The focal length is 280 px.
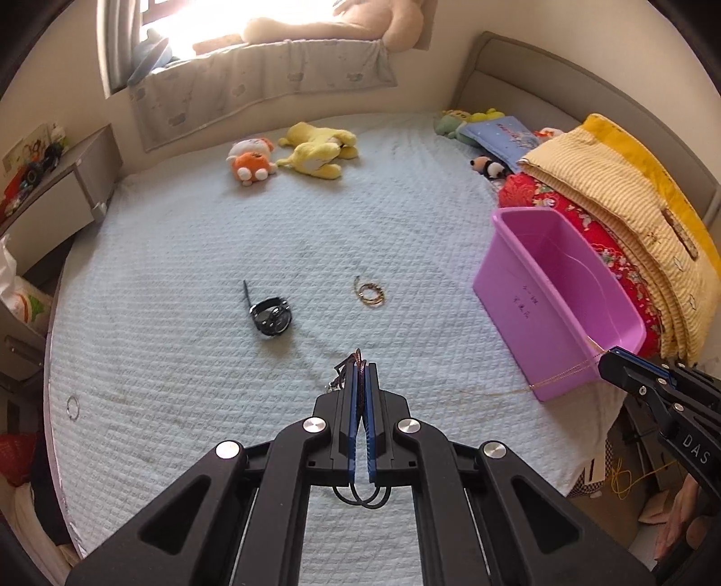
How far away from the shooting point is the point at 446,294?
0.55m

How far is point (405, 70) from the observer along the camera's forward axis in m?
1.00

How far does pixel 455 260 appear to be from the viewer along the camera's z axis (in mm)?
607

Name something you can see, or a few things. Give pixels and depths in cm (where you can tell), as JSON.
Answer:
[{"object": "black watch", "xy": [271, 316], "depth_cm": 42.8}, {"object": "beaded bracelet", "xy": [370, 293]}, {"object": "thin gold chain", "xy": [563, 374]}, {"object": "bed", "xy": [189, 253], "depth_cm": 54.0}, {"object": "small ring", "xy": [72, 407]}]

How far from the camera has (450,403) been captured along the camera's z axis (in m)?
0.41

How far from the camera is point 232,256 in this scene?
542 mm

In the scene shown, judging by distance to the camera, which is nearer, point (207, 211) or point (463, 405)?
point (463, 405)

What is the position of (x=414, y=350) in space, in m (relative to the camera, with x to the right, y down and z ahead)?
(0.093, 0.084, 0.469)

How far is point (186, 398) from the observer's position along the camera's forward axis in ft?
1.21

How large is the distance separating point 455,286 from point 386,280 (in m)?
0.15

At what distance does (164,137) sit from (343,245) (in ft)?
3.01

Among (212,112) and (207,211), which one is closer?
(207,211)

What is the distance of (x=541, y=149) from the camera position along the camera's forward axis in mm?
554

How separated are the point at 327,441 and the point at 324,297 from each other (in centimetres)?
44.3

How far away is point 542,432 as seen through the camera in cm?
38.6

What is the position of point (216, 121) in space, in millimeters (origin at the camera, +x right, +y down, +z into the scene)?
(-572, -714, 814)

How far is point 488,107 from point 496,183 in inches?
25.25

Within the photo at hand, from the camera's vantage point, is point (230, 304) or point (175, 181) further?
point (175, 181)
